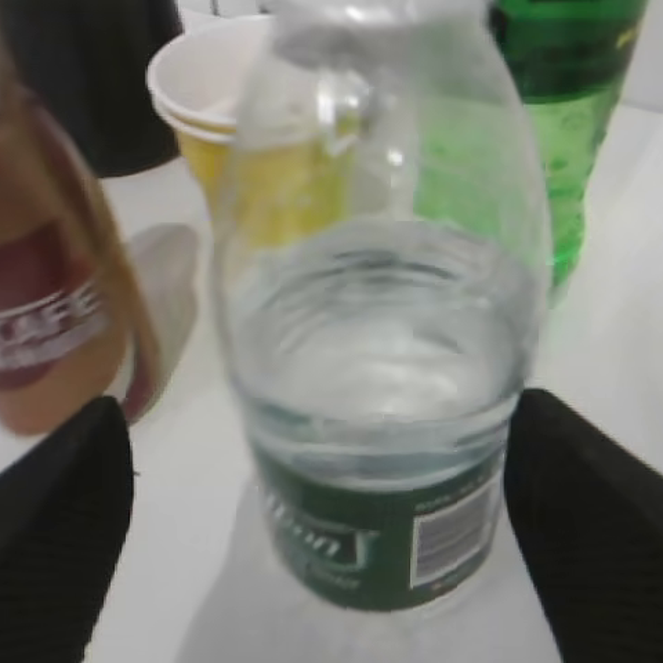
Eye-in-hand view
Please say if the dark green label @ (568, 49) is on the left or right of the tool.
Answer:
right
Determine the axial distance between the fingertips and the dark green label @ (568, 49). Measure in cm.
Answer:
7.4 centimeters
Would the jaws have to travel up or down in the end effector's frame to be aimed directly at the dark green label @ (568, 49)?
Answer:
up
